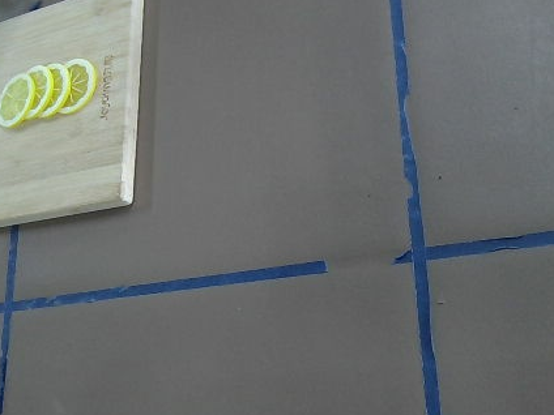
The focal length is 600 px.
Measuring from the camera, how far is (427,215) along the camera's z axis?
45.3 cm

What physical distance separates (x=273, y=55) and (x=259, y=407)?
307 millimetres

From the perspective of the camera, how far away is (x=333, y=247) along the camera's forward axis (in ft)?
1.556

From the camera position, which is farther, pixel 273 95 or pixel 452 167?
pixel 273 95

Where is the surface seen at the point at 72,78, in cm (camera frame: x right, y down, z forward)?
(-20.3, -12.8, 61.0)

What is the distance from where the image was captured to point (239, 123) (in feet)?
1.785

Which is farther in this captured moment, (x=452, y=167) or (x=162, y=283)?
(x=162, y=283)

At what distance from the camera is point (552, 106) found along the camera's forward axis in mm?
443

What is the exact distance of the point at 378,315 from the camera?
444 millimetres

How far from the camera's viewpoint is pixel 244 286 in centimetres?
49.3

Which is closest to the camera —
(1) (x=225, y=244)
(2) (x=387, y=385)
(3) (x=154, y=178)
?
(2) (x=387, y=385)

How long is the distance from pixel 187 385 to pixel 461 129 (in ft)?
0.971

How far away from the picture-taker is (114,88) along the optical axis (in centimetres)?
59.2

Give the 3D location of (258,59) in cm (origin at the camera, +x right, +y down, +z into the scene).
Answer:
(-1.7, -13.4, 55.8)

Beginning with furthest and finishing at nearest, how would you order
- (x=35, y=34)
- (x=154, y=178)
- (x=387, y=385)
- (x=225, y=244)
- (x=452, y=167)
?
(x=35, y=34) > (x=154, y=178) > (x=225, y=244) > (x=452, y=167) > (x=387, y=385)

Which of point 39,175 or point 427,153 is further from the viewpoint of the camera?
point 39,175

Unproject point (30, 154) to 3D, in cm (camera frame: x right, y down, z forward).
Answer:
(-24.7, -5.3, 60.9)

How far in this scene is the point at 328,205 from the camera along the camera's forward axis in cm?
48.7

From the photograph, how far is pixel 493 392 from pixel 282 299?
0.553 feet

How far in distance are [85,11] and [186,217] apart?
0.872 ft

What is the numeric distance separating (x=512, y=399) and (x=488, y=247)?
0.347 ft

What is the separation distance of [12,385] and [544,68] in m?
0.527

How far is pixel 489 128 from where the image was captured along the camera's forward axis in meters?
0.455
